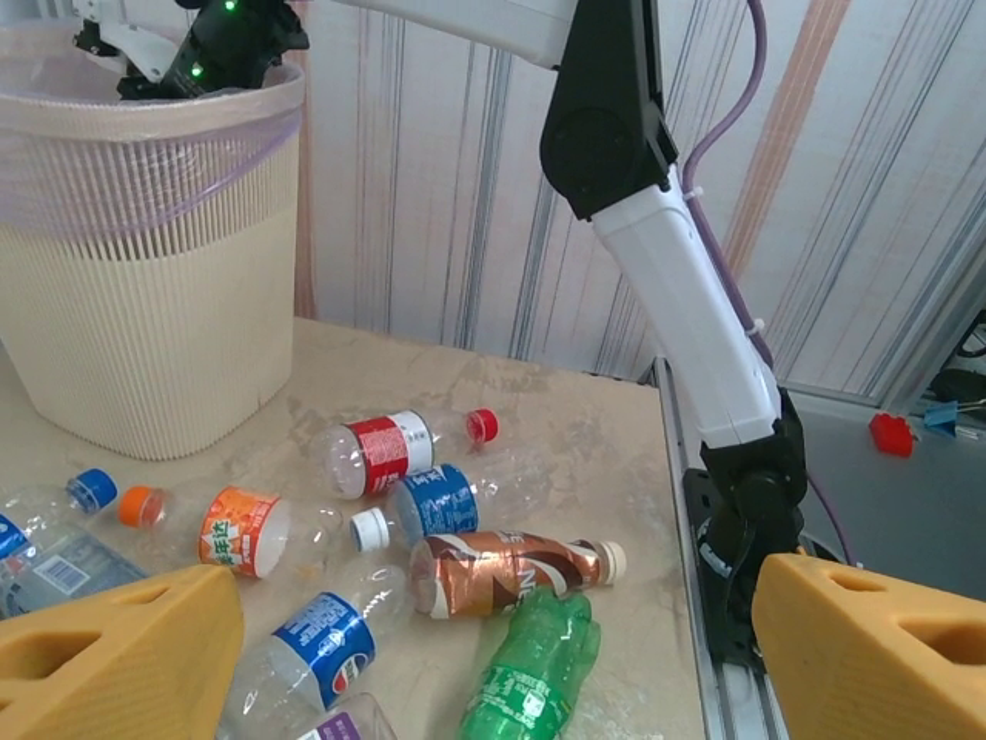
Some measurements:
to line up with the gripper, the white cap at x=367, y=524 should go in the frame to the right.
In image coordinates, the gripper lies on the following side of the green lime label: left.
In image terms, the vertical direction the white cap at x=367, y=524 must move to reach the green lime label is down.
